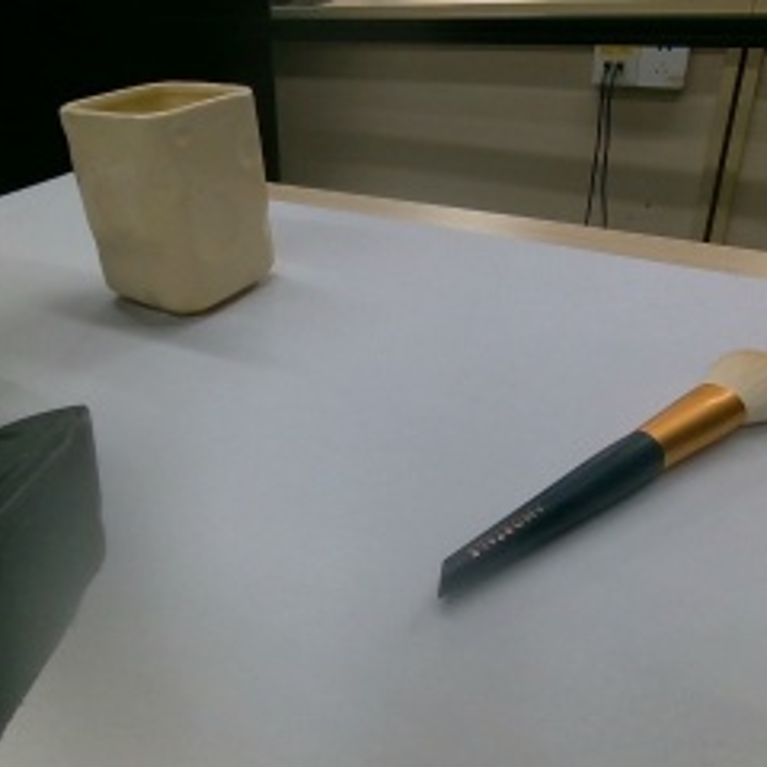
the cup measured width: 3.8 in
